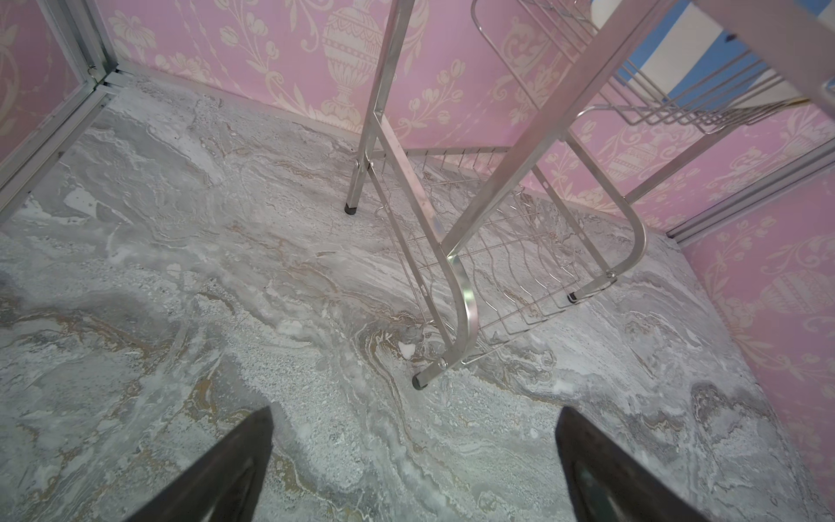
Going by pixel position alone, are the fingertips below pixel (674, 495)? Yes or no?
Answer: No.
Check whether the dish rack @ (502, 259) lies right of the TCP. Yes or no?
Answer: Yes
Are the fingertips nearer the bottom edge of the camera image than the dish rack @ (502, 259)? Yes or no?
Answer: Yes.
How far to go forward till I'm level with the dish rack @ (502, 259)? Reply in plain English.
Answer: 0.359 metres along the approach axis.
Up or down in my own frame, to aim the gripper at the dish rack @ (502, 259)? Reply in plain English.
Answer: Go down.
